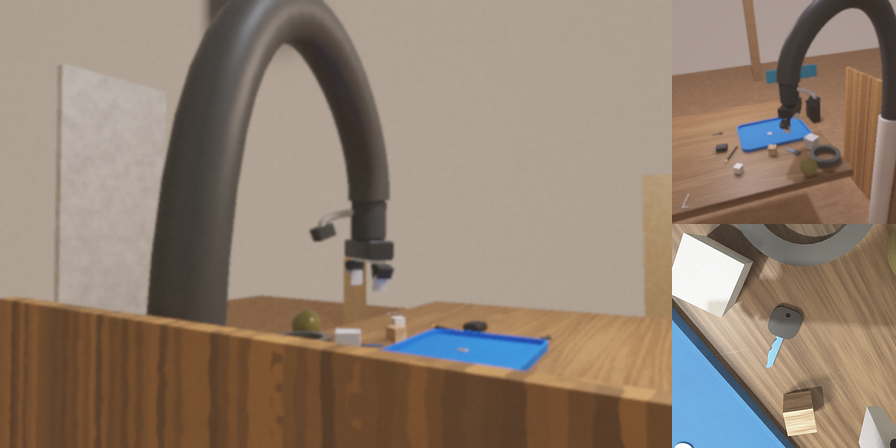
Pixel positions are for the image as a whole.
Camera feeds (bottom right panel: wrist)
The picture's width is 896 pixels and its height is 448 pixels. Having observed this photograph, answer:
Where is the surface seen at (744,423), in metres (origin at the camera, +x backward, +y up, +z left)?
(-0.242, -0.093, 0.042)

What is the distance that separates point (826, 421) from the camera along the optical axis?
24.4 cm

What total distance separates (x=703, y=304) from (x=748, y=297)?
0.157 ft

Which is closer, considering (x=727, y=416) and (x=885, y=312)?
(x=885, y=312)

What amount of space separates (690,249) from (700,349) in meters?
0.090

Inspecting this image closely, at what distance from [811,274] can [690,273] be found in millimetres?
93

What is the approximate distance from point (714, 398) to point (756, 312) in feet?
0.332

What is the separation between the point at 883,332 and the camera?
20.6cm

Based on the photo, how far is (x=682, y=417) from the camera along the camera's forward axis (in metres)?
0.241

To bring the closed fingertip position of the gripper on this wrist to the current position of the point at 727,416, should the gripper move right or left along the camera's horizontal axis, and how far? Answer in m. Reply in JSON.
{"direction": "left", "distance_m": 0.048}

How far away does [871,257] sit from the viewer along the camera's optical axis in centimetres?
18.3

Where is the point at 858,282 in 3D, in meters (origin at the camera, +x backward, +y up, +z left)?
(-0.190, 0.045, -0.063)

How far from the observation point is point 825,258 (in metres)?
0.161

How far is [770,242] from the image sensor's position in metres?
0.158

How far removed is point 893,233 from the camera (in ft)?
0.508

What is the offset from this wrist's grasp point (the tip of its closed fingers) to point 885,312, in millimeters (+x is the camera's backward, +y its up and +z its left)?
(-91, 61, -101)

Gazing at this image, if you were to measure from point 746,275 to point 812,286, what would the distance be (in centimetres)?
5.6

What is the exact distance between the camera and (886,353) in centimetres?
21.3

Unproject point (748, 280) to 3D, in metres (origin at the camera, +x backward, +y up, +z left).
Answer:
(-0.191, 0.047, 0.030)

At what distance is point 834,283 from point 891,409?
14.9cm

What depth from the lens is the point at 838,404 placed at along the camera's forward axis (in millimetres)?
235
